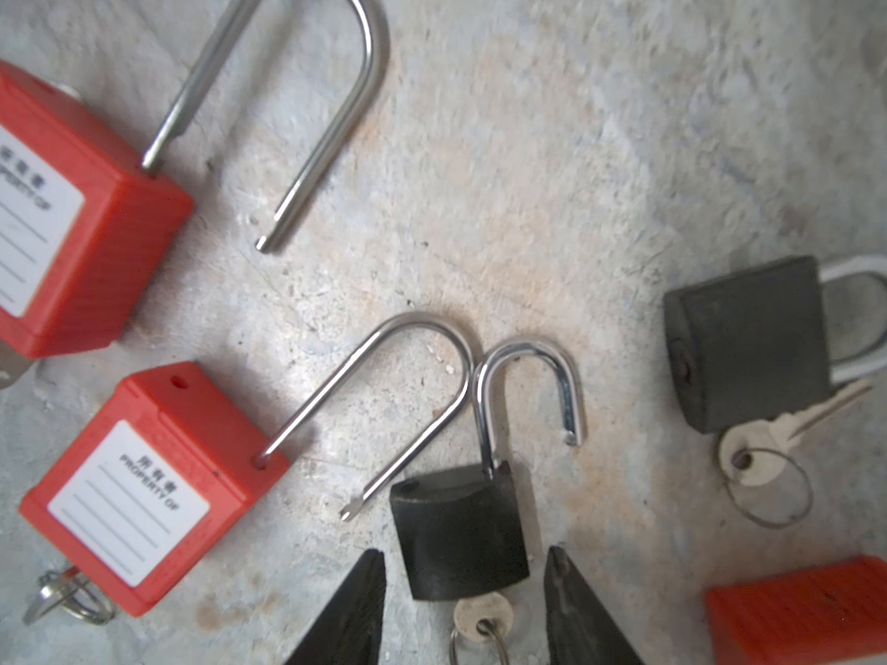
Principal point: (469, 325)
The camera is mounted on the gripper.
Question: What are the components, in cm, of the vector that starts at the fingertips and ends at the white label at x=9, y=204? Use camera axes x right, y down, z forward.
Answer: [-8.9, -8.0, -1.8]

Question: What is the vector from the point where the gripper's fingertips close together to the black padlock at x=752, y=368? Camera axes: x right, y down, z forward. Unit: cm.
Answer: [6.7, -4.8, -1.1]

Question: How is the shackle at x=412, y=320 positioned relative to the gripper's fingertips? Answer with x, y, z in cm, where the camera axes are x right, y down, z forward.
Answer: [-1.0, -5.9, -0.1]

